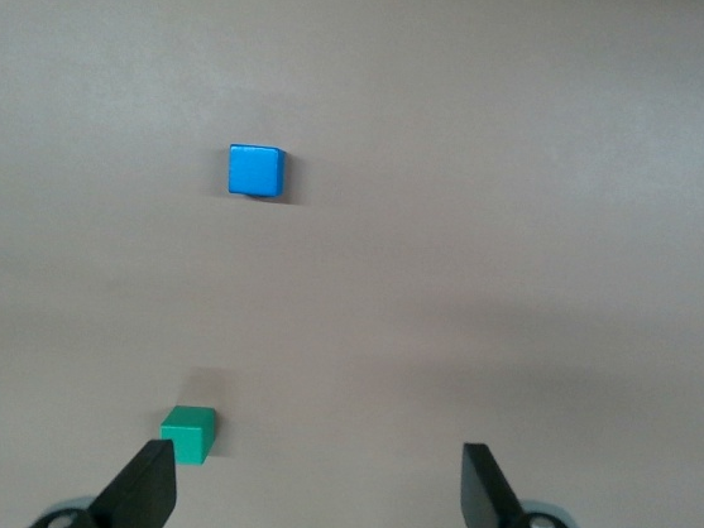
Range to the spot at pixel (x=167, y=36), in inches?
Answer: About 20.7 inches from the camera.
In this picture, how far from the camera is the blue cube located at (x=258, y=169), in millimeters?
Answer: 503 millimeters.
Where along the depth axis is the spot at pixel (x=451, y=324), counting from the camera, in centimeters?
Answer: It's 58.3 centimeters away.
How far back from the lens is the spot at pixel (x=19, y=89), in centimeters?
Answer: Its depth is about 53.4 centimeters.
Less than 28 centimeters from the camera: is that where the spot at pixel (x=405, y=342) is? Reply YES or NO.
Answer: NO
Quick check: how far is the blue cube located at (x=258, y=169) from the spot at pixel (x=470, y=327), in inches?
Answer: I'd say 12.0 inches.
